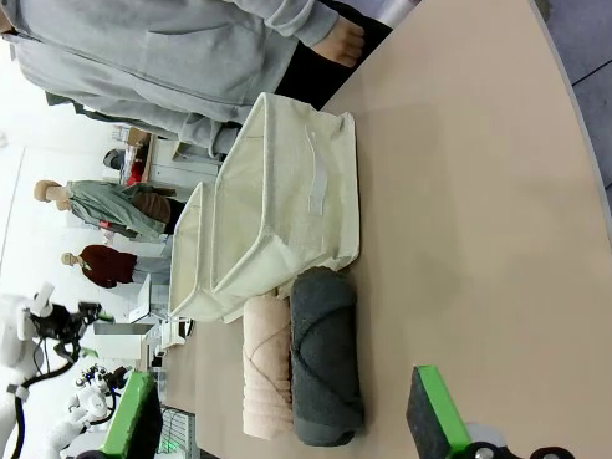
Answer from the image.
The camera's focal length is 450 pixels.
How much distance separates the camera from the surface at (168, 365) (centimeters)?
275.4 cm.
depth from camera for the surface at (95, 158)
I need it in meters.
5.430 m.
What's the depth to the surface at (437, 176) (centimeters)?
44.6 cm.
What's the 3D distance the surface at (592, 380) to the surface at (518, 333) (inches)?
3.1 in.
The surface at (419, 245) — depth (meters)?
0.455 m.
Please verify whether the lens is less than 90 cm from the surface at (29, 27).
Yes.
